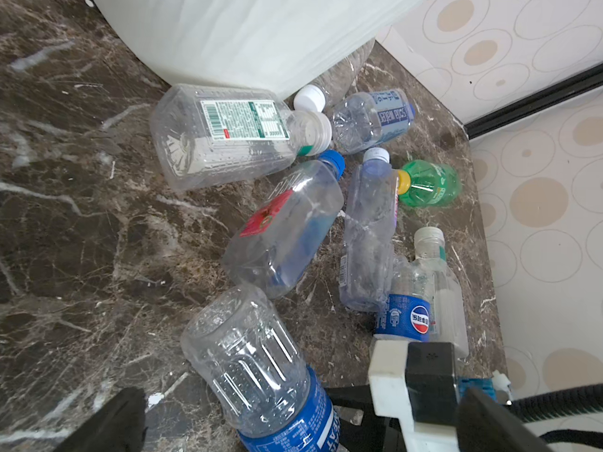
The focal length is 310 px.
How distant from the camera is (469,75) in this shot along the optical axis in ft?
2.17

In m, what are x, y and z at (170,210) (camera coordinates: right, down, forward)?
(-0.099, -0.011, 0.235)

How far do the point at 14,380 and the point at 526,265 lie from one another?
32.53 inches

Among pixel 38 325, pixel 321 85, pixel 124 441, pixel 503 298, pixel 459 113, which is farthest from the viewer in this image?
pixel 459 113

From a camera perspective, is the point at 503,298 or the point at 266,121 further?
the point at 503,298

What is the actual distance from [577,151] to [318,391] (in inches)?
29.69

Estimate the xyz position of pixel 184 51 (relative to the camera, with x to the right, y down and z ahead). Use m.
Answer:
(-0.083, -0.115, 0.222)

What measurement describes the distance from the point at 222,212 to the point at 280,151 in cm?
7.0

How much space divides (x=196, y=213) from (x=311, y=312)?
0.14m

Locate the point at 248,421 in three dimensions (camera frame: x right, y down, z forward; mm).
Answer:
(-33, 114, 194)

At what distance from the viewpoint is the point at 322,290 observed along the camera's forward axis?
32.4cm

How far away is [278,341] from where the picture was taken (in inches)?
8.15

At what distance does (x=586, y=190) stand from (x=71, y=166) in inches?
33.08

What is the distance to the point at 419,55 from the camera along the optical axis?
2.023ft

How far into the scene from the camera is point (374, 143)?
14.91 inches

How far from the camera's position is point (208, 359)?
0.19m

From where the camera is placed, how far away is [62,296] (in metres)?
0.18

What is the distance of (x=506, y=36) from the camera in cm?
58.0

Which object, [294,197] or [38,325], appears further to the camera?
[294,197]

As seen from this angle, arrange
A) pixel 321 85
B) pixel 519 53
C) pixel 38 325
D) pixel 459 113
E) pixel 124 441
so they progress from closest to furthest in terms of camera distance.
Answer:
pixel 124 441, pixel 38 325, pixel 321 85, pixel 519 53, pixel 459 113

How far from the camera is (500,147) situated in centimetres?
76.7

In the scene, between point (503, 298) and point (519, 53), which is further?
point (503, 298)

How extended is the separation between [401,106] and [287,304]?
0.928 feet
